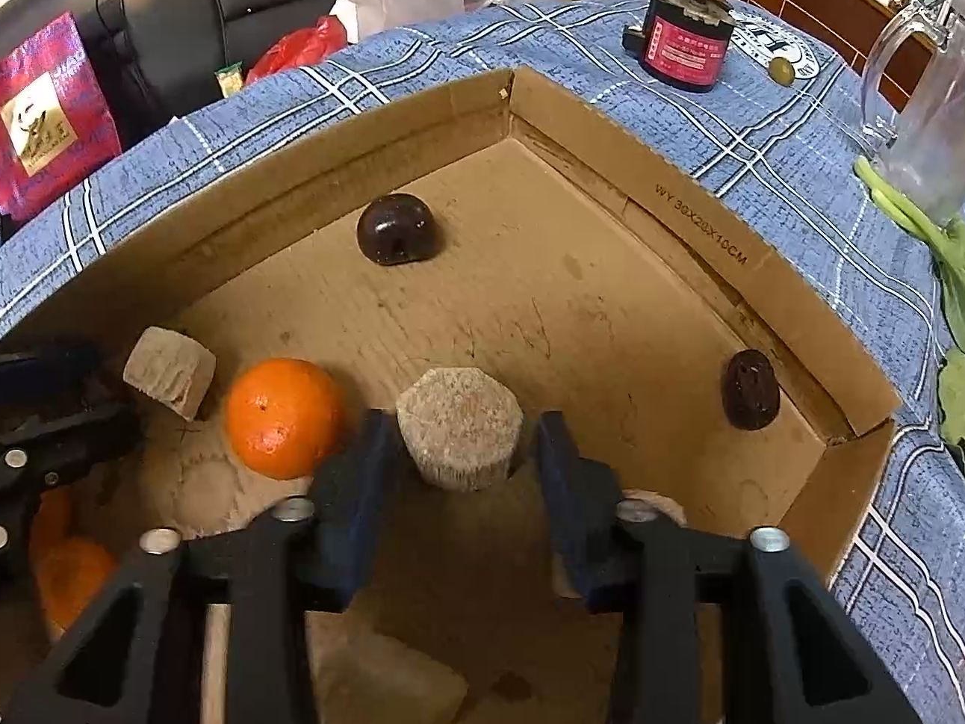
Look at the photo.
What distance is there between the open cardboard box seen at (692, 206) and the orange seen at (284, 417)? -> It comes to 14.3 centimeters.
check: width of the beige block seen at (460, 430) < 5.2 centimeters? Reply YES or NO. -> YES
Seen from the camera, which is farther off, the red label seen at (684, 45) or the open cardboard box seen at (692, 206)? -> The red label is farther.
How much distance lies between the beige block seen at (460, 430) and the red label seen at (684, 45), point to point? -> ~25.7 centimeters
